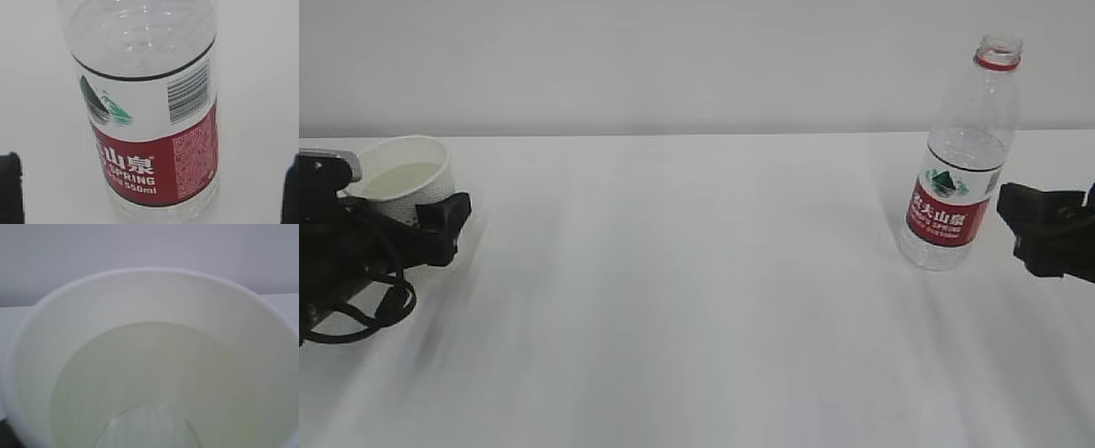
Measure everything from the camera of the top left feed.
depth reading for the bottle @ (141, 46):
184 millimeters
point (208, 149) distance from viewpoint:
240 millimeters
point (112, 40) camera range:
185 millimeters
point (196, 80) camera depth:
199 millimeters
